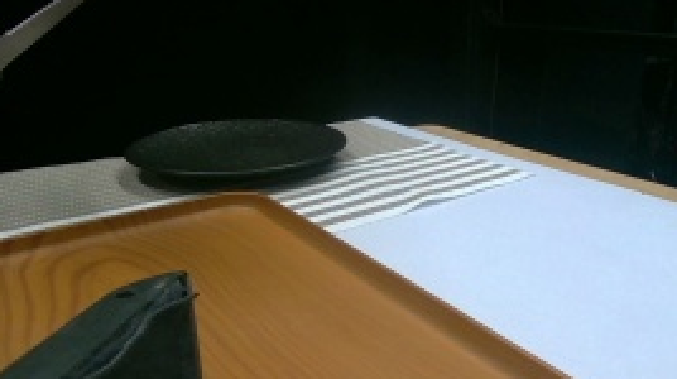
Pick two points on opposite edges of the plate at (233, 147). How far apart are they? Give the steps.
Physical size ≈ 20.8 cm
Edge pixels: (127, 159), (344, 141)
Apparent size = sqrt((344 - 127)^2 + (159 - 141)^2) = 218 px
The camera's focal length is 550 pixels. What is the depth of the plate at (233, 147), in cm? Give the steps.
Distance = focal length * physical size / apparent size = 550 * 20.8 / 218 = 52.5 cm
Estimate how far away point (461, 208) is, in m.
0.45
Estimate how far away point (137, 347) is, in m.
0.07
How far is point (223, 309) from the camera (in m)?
0.29
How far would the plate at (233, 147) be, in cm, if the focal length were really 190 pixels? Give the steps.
Distance = focal length * physical size / apparent size = 190 * 20.8 / 218 = 18.1 cm
